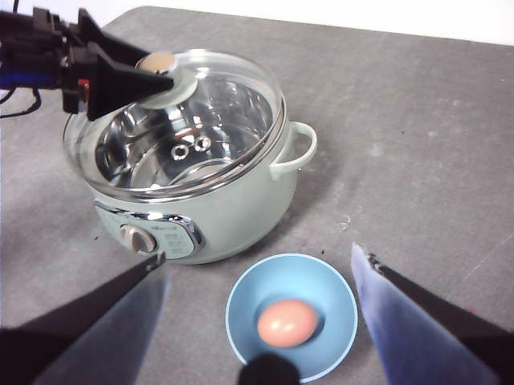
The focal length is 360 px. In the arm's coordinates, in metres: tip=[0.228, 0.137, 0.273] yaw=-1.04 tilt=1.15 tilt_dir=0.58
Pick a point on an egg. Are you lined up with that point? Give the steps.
Egg: pixel (287, 323)
Where the gripper would land if lowered straight down: below the image
Gap right in the image ~ 0.003 m
Gap up in the image ~ 0.074 m
Image right, in the arm's axes = (cos(yaw), sin(yaw)) = (cos(-1.04), sin(-1.04)) = (0.506, -0.862)
Image up, in the arm's axes = (-sin(yaw), cos(yaw)) = (0.862, 0.506)
Move = gap right * image right + gap up * image up = 0.003 * (0.506, -0.862) + 0.074 * (0.862, 0.506) = (0.065, 0.035) m
Goal = tip + move = (0.228, 0.137) + (0.065, 0.035) = (0.293, 0.172) m
Distance to move = sqrt(0.065**2 + 0.035**2) = 0.074 m
Lined up (within 0.02 m)? 0.074 >= 0.02, so no
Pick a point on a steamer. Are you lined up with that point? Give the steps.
Steamer: pixel (241, 208)
Where the gripper would land if lowered straight down: below the image
Gap right in the image ~ -0.037 m
Gap up in the image ~ 0.167 m
Image right, in the arm's axes = (cos(yaw), sin(yaw)) = (cos(-1.04), sin(-1.04)) = (0.506, -0.862)
Image up, in the arm's axes = (-sin(yaw), cos(yaw)) = (0.862, 0.506)
Move = gap right * image right + gap up * image up = -0.037 * (0.506, -0.862) + 0.167 * (0.862, 0.506) = (0.125, 0.116) m
Goal = tip + move = (0.228, 0.137) + (0.125, 0.116) = (0.353, 0.253) m
Distance to move = sqrt(0.125**2 + 0.116**2) = 0.171 m
Lined up (within 0.02 m)? 0.171 >= 0.02, so no
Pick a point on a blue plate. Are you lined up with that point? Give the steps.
Blue plate: pixel (333, 308)
Where the gripper would land if lowered straight down: below the image
Gap right in the image ~ 0.049 m
Gap up in the image ~ 0.094 m
Image right, in the arm's axes = (cos(yaw), sin(yaw)) = (cos(-1.04), sin(-1.04)) = (0.506, -0.862)
Image up, in the arm's axes = (-sin(yaw), cos(yaw)) = (0.862, 0.506)
Move = gap right * image right + gap up * image up = 0.049 * (0.506, -0.862) + 0.094 * (0.862, 0.506) = (0.106, 0.005) m
Goal = tip + move = (0.228, 0.137) + (0.106, 0.005) = (0.334, 0.142) m
Distance to move = sqrt(0.106**2 + 0.005**2) = 0.106 m
Lined up (within 0.02 m)? 0.106 >= 0.02, so no
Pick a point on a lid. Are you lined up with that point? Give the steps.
Lid: pixel (216, 104)
Where the gripper would land if lowered straight down: below the image
Gap right in the image ~ -0.075 m
Gap up in the image ~ 0.332 m
Image right, in the arm's axes = (cos(yaw), sin(yaw)) = (cos(-1.04), sin(-1.04)) = (0.506, -0.862)
Image up, in the arm's axes = (-sin(yaw), cos(yaw)) = (0.862, 0.506)
Move = gap right * image right + gap up * image up = -0.075 * (0.506, -0.862) + 0.332 * (0.862, 0.506) = (0.248, 0.233) m
Goal = tip + move = (0.228, 0.137) + (0.248, 0.233) = (0.476, 0.370) m
Distance to move = sqrt(0.248**2 + 0.233**2) = 0.340 m
Lined up (within 0.02 m)? 0.340 >= 0.02, so no
